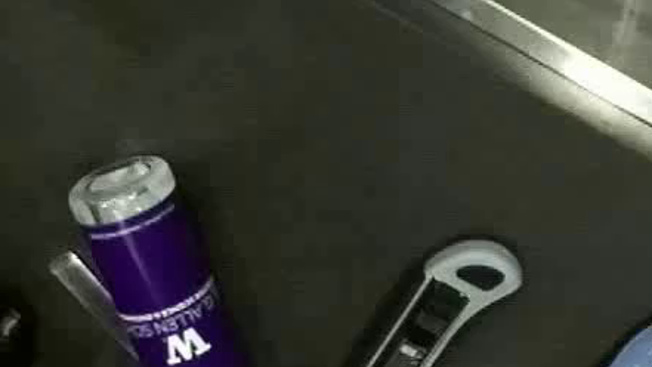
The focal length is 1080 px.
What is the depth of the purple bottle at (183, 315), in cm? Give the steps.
True span ≈ 4.7 cm
Opposite edges: (130, 338), (219, 300)
Span in the image = √((219 − 130)² + (338 − 300)²) = 97 px
Depth = focal length × true span ÷ span in the image = 1080 × 4.7 ÷ 97 = 52.3 cm
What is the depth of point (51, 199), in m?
0.582
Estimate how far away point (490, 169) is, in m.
0.550
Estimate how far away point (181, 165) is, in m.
0.565
